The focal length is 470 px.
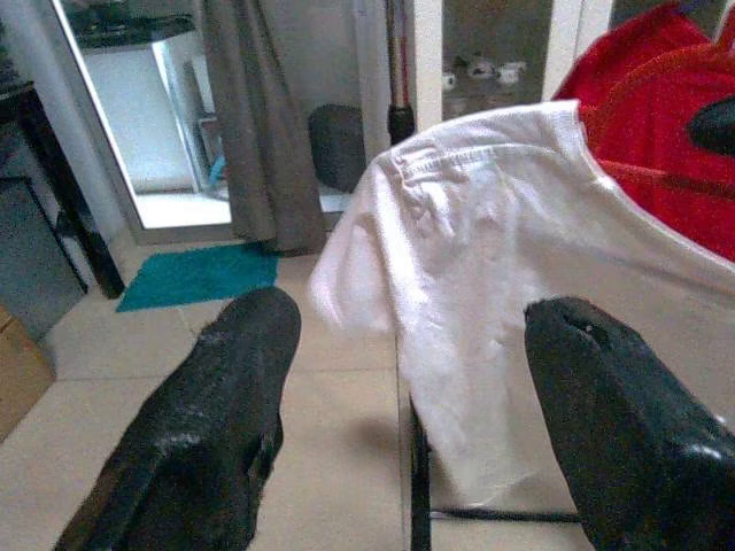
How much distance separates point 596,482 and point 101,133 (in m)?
1.642

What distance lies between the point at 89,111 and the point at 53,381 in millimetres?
792

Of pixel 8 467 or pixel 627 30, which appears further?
pixel 8 467

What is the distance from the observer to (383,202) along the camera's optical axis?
1.377 ft

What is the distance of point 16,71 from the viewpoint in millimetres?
1086

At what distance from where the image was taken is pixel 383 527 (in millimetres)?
826

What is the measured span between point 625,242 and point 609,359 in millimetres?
261

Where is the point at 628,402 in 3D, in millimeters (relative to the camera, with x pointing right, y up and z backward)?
(35, -17, -63)

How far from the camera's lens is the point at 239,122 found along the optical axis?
120.2 centimetres

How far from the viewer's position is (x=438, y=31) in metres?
0.938

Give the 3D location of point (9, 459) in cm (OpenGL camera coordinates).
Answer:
(-73.6, -36.8, -93.1)

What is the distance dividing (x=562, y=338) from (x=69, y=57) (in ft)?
5.294

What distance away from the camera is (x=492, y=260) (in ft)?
1.251

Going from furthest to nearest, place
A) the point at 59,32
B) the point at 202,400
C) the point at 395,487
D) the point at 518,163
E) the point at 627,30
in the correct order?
the point at 59,32
the point at 395,487
the point at 627,30
the point at 518,163
the point at 202,400

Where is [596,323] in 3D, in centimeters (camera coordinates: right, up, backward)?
(3.8, -0.8, -7.9)

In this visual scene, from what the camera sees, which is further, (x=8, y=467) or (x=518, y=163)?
(x=8, y=467)

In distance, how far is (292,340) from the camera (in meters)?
0.097

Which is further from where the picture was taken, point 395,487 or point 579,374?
point 395,487

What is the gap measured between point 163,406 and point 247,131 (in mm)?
1259

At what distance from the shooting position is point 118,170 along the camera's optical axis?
145.1 centimetres

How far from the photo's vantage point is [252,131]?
1222 millimetres

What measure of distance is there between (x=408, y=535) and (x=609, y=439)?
0.864 metres

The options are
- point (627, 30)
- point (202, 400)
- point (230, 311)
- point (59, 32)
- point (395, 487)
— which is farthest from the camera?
point (59, 32)
